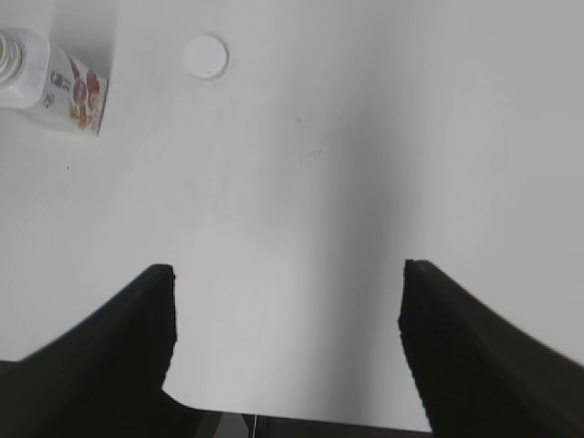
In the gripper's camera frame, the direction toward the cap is up.
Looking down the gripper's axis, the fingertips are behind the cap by three hundred twenty millimetres.
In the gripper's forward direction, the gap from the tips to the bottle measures two hundred twenty-seven millimetres.
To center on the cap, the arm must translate left.
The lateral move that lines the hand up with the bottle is one hundred sixty-two millimetres left.
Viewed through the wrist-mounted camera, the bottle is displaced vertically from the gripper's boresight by nineteen millimetres up.
